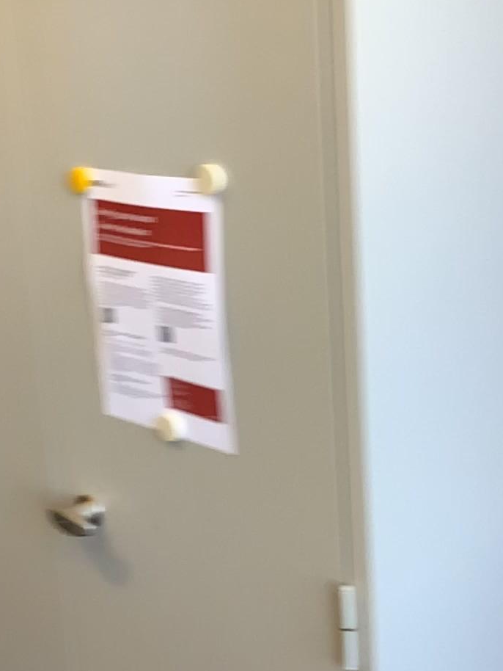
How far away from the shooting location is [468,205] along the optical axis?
3.84 ft

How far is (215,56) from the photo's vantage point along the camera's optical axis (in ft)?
3.67

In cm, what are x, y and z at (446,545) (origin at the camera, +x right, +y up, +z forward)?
(20, -21, 124)

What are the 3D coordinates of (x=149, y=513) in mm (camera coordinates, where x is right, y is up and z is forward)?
(-122, -211, 1412)

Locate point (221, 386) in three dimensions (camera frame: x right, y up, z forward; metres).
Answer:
(-0.03, -0.05, 1.20)

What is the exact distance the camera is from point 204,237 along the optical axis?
1.16 meters

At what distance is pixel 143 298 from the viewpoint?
1.28 metres

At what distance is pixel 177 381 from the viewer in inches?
48.6

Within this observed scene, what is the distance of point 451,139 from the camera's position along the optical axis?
114 centimetres

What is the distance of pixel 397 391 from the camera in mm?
1133

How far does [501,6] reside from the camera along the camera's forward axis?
3.79ft

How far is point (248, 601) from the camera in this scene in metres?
1.32
